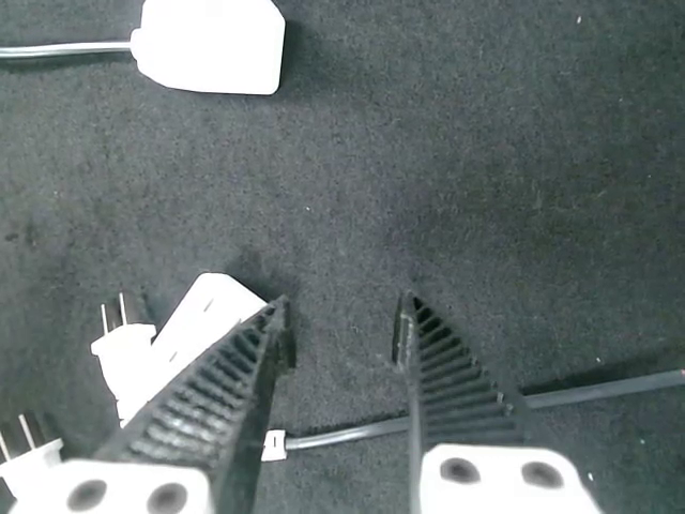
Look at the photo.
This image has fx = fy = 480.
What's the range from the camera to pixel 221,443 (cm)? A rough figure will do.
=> Somewhere near 8 centimeters.
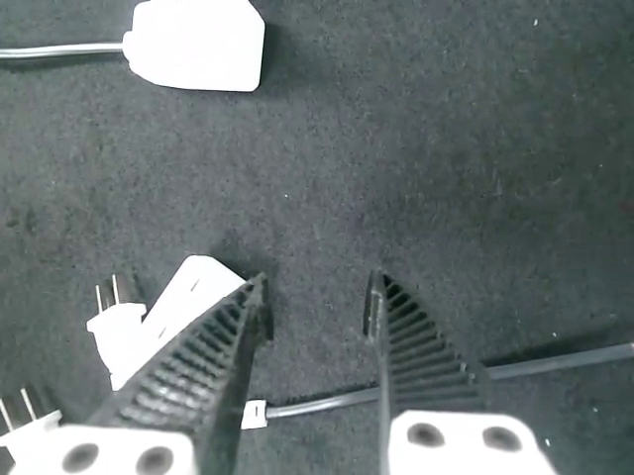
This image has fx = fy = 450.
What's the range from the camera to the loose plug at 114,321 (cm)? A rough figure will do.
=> Somewhere near 18 centimeters.
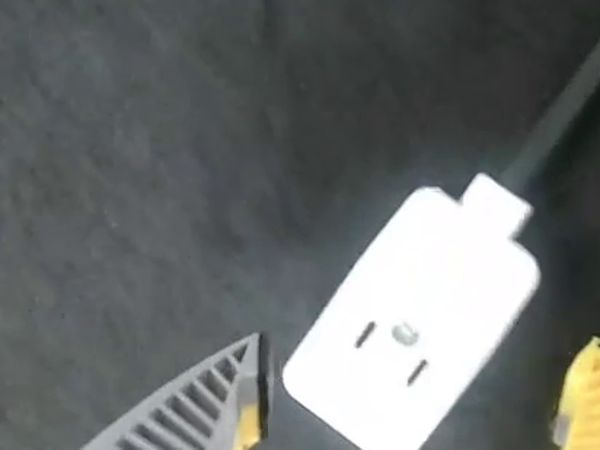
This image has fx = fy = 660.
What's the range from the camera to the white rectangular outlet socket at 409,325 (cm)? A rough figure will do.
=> Somewhere near 13 centimeters.
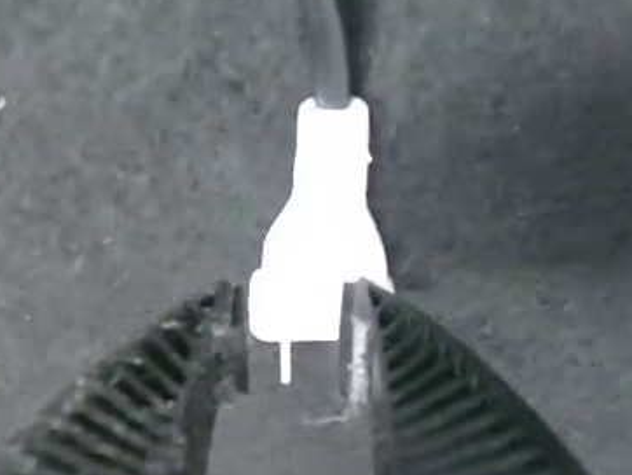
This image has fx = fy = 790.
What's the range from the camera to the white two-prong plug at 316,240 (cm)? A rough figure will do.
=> Somewhere near 11 centimeters.
